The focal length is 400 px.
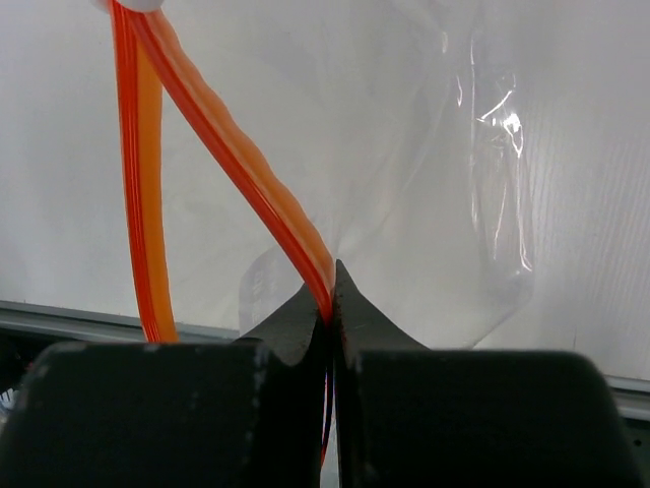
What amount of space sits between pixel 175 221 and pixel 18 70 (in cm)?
20.4

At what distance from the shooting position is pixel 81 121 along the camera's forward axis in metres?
0.38

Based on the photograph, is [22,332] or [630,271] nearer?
[630,271]

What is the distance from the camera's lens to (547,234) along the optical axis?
0.32 metres

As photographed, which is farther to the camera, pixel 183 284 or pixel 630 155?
pixel 183 284

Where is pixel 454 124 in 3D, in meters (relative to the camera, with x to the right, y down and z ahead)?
(0.097, -0.094, 0.307)

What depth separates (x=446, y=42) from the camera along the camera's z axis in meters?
0.29

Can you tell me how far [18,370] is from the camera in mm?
466

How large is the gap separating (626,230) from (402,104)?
19.7 centimetres

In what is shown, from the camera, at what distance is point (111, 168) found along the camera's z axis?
383 millimetres

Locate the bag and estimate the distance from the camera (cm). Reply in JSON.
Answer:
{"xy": [427, 153], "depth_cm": 31.7}

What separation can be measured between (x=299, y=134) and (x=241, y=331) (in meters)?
0.20

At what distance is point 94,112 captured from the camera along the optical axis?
1.213 ft

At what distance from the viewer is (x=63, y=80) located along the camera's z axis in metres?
0.37

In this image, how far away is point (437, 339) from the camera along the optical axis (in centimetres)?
36.1

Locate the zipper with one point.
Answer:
(234, 173)

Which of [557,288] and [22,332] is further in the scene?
[22,332]

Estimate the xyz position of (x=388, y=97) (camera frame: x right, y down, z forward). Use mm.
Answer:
(46, -117, 312)

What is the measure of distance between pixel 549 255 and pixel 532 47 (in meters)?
0.16
